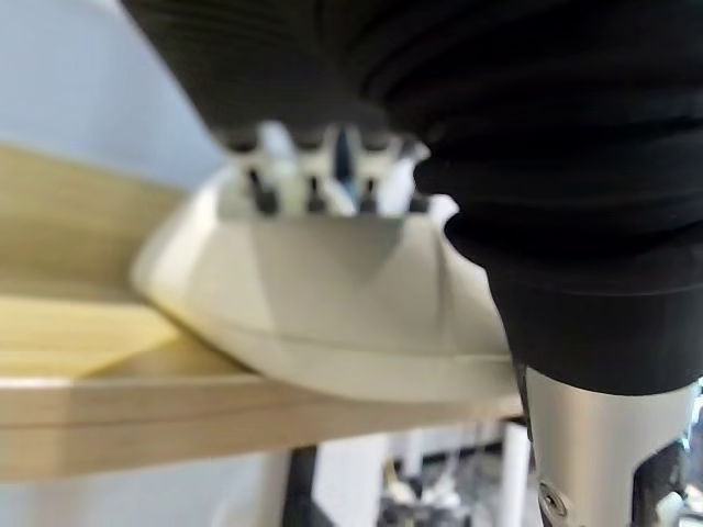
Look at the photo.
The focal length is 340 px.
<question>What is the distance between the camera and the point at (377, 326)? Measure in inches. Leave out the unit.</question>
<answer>3.9</answer>
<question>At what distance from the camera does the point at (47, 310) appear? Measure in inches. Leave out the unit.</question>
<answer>4.7</answer>
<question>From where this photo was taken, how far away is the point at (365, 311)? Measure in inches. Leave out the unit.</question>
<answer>4.0</answer>
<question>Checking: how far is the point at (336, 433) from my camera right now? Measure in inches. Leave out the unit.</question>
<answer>4.6</answer>
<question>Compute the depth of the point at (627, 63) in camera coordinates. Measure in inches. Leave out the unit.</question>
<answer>1.8</answer>
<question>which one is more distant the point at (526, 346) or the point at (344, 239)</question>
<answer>point at (344, 239)</answer>
